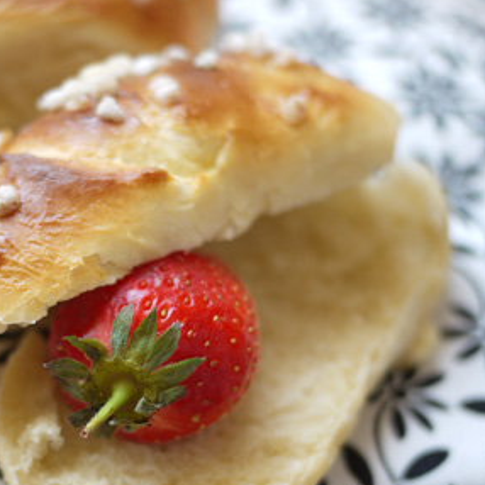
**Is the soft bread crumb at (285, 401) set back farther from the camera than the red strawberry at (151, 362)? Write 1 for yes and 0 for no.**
1

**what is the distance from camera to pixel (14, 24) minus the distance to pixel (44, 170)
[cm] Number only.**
5.7

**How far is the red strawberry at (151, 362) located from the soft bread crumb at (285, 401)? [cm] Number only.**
4.5

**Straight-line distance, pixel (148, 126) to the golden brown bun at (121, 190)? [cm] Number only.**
1.8

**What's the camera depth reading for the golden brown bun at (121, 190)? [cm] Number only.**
23.9

